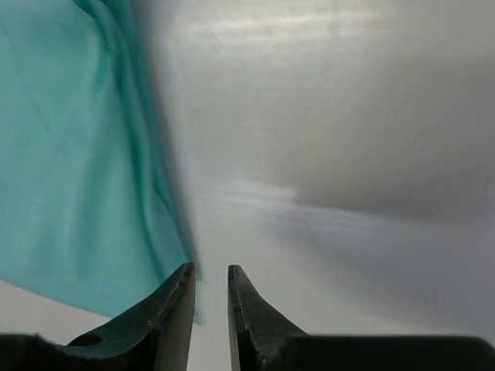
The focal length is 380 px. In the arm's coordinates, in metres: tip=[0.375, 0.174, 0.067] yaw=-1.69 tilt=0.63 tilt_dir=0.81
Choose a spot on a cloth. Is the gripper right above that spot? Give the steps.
Cloth: pixel (16, 152)
Spot straight below the gripper: (258, 226)
Offset right in the image: about -0.171 m
Offset up in the image: about 0.012 m
Image right, in the arm's axes = (cos(yaw), sin(yaw)) = (cos(-1.69), sin(-1.69)) = (-0.119, -0.993)
Image up, in the arm's axes = (-sin(yaw), cos(yaw)) = (0.993, -0.119)
Move = offset right * image right + offset up * image up = -0.171 * (-0.119, -0.993) + 0.012 * (0.993, -0.119) = (0.032, 0.168) m
Target = tip + move = (0.375, 0.174) + (0.032, 0.168) = (0.407, 0.342) m
Distance to move = sqrt(0.032^2 + 0.168^2) = 0.171 m
Lined up (within 0.02 m)? 0.171 >= 0.02, so no
